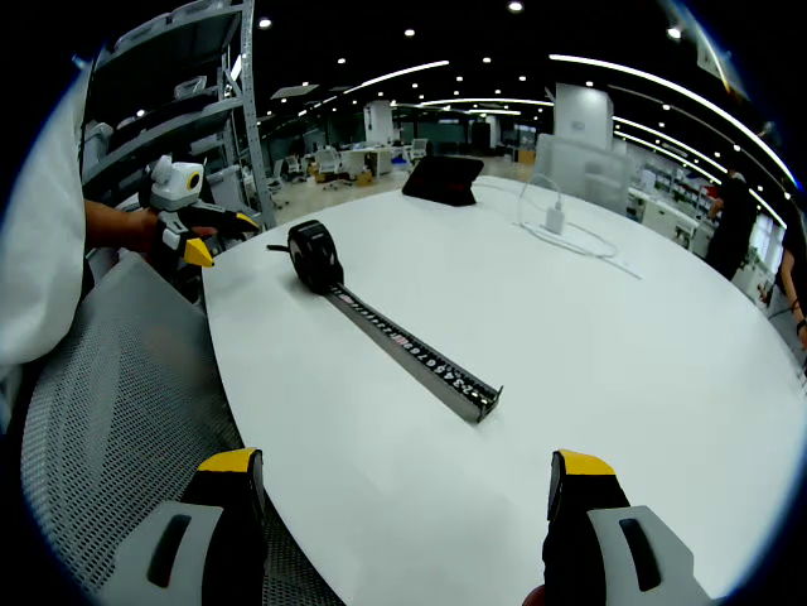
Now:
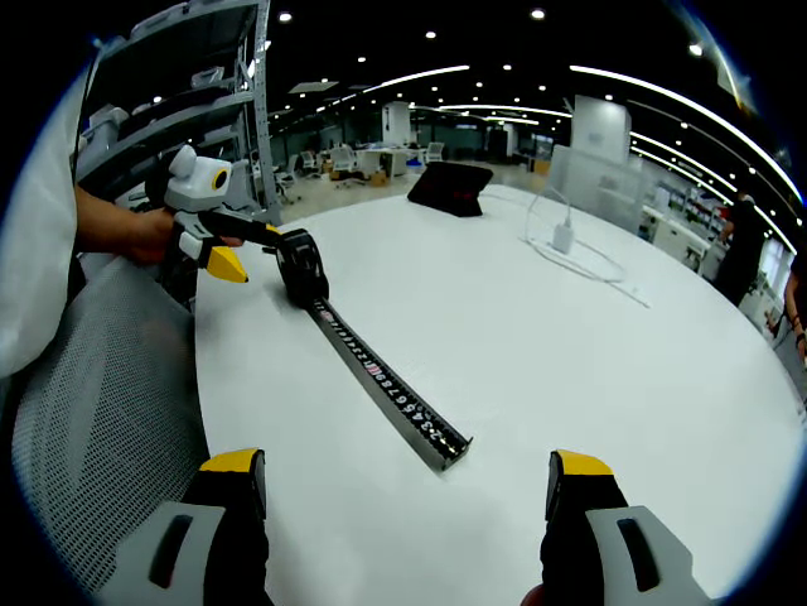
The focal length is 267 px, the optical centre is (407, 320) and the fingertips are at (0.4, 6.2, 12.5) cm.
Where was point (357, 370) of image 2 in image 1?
[383, 343]
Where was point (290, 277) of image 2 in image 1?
[304, 266]
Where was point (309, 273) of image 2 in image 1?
[325, 260]
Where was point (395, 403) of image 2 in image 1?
[425, 368]
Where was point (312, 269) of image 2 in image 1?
[328, 256]
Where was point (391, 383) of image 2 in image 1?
[419, 350]
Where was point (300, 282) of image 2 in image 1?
[315, 268]
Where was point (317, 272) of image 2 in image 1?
[332, 259]
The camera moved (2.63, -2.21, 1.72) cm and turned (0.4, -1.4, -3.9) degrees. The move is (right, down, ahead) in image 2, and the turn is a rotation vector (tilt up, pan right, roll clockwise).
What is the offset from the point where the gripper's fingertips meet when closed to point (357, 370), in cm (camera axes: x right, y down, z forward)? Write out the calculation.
Same point in image 1: (383, 343)
Lens distortion: small
Without the rotation = (383, 343) rotated by (-0.4, 1.4, 3.9) degrees = (388, 343)
Parallax in x = 388 - 357 = 31 px
Pixels from centre = 388 - 407 = -19 px
Depth = (focal length · move right - pixels from centre · move ahead) / parallax = (267 · 2.63 - (-19) · 1.72) / 31 = (702.21 - (-32.68)) / 31 = 734.89 / 31 = 23.7 cm
Right of the camera ≈ -4.5 cm
Down from the camera ≈ 4.6 cm
From the fingertips = (right, down, depth) - fingertips = (-4.5, 4.6, 23.7) - (0.4, 6.2, 12.5) = (-4.9, -1.6, 11.2) cm
Between the fingers? no
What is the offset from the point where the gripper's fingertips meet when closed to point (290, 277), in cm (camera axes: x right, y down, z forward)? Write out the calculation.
Same point in image 1: (304, 266)
Lens distortion: too large to triangulate
Depth by eye ≈ 30.1 cm
Right of the camera ≈ -14.2 cm
Down from the camera ≈ -5.2 cm
From the fingertips = (right, down, depth) - fingertips = (-14.2, -5.2, 30.1) - (0.4, 6.2, 12.5) = (-14.6, -11.4, 17.6) cm
Between the fingers? no
